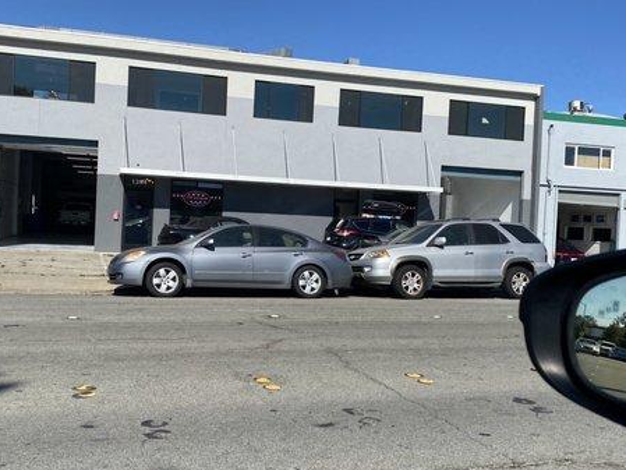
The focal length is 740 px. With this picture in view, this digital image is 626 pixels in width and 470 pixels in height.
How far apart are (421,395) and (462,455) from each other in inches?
64.0

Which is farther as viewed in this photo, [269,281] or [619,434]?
[269,281]

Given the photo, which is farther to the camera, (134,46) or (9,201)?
(9,201)

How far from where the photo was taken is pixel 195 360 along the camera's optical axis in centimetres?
781

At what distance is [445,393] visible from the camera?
685 cm

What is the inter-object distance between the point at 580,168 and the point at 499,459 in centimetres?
2797

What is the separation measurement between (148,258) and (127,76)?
12289mm

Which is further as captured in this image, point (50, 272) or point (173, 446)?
point (50, 272)

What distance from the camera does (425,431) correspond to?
221 inches

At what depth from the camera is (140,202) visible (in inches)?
974

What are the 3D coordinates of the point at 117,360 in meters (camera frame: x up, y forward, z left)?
(-1.30, 7.63, 2.03)

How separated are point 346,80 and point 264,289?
1282 centimetres

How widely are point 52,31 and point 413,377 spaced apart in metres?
20.3

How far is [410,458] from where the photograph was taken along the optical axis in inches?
197

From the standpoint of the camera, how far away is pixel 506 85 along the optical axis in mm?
28589

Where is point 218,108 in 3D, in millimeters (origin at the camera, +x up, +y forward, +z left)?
(4364, 25392, 3263)

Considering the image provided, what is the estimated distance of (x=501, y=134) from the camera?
28848 mm

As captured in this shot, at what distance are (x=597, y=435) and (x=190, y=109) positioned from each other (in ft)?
69.3

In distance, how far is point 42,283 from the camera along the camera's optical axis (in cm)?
1536

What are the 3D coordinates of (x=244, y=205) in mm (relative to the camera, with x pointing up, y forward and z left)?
(1025, 25886, 2394)

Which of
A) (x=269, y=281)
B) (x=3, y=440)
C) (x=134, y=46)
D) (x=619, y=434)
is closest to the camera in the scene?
(x=3, y=440)

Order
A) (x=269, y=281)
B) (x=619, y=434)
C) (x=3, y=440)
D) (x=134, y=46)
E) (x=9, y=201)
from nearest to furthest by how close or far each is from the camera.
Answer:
(x=3, y=440) < (x=619, y=434) < (x=269, y=281) < (x=134, y=46) < (x=9, y=201)

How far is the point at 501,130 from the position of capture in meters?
28.8
